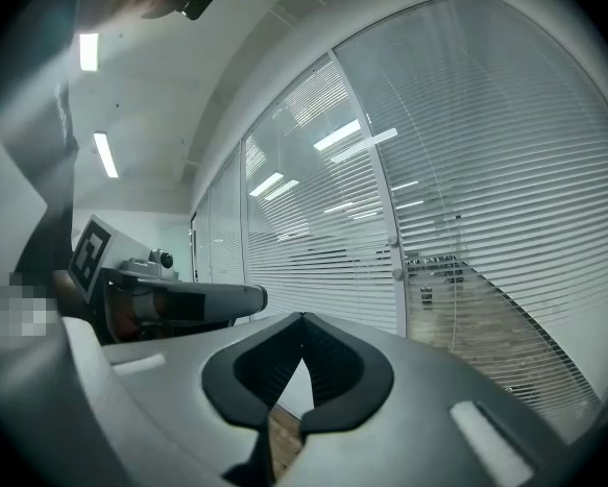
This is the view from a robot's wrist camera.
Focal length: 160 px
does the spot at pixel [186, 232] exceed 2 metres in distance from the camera Yes
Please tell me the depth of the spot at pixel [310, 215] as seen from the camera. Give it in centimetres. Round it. 64 centimetres from the camera.
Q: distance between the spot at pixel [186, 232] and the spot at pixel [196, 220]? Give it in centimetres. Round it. Somewhere around 85 centimetres.
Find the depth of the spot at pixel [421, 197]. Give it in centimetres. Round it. It's 36 centimetres away.
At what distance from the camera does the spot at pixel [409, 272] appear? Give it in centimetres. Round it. It's 38 centimetres away.
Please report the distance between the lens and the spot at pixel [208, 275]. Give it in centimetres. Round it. The spot at pixel [208, 275] sits about 186 centimetres away.
